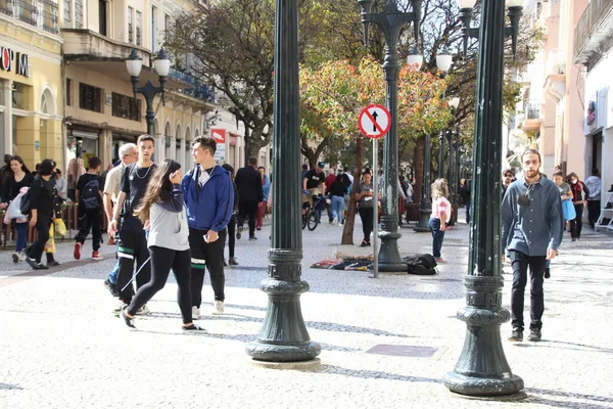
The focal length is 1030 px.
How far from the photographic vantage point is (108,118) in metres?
36.0

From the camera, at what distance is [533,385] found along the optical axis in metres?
7.12

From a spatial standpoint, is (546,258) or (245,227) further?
(245,227)

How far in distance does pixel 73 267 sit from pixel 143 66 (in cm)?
1954

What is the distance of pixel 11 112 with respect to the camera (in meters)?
27.9

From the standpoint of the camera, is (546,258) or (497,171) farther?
(546,258)

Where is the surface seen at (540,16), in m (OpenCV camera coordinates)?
(12.64, -10.10, 55.53)

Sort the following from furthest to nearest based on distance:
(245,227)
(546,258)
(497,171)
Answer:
(245,227), (546,258), (497,171)

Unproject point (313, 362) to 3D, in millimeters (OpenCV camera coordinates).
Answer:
(49, 1163, 7590)

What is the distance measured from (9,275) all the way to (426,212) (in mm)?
15855

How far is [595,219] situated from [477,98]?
26.0m

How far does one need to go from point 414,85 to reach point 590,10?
14.2 m

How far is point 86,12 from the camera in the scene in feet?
111

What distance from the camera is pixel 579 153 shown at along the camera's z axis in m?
39.5

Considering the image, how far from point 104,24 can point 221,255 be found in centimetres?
2749

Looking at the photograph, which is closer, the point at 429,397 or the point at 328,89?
the point at 429,397

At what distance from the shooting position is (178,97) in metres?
45.4

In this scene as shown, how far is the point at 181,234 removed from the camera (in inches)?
360

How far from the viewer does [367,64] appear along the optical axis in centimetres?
2198

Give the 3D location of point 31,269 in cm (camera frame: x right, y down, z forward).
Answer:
(-408, 96, 1526)

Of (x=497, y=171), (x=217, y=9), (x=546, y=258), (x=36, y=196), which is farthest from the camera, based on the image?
(x=217, y=9)

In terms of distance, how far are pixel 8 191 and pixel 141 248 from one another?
890cm

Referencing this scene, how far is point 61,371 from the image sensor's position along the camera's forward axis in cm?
736
